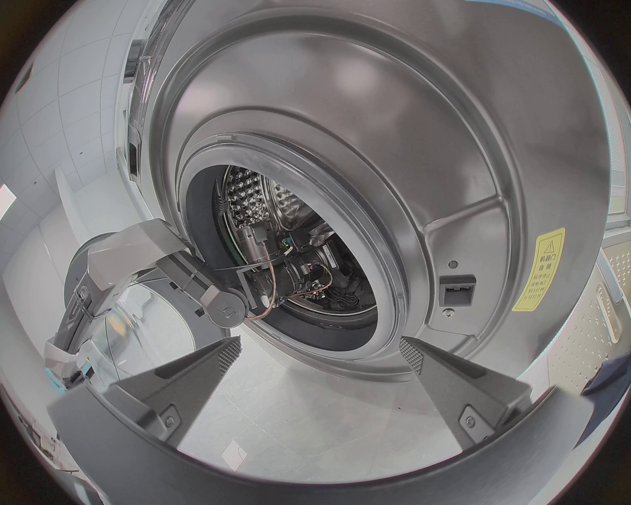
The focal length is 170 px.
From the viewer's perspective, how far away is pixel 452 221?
0.066 metres

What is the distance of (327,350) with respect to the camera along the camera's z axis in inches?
9.33

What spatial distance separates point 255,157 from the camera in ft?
0.297

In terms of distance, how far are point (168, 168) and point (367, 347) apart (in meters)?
0.323

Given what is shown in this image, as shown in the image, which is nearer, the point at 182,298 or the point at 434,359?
the point at 434,359

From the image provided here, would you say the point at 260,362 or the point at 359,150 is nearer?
the point at 359,150

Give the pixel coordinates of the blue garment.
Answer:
(614,388)

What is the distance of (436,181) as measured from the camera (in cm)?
6.1

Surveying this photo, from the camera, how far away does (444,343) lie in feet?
0.378

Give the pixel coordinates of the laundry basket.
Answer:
(585,328)

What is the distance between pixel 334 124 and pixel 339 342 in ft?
0.858

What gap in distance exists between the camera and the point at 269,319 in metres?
0.314

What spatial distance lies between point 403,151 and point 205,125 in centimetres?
14.0

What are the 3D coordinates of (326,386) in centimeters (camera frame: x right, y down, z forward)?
(3.0, 39.4, 42.7)

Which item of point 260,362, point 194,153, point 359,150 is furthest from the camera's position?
point 260,362

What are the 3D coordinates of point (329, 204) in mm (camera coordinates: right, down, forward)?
(7, -25, 88)

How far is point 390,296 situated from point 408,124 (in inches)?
3.85

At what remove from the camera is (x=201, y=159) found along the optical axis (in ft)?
0.371

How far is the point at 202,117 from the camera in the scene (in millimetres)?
96
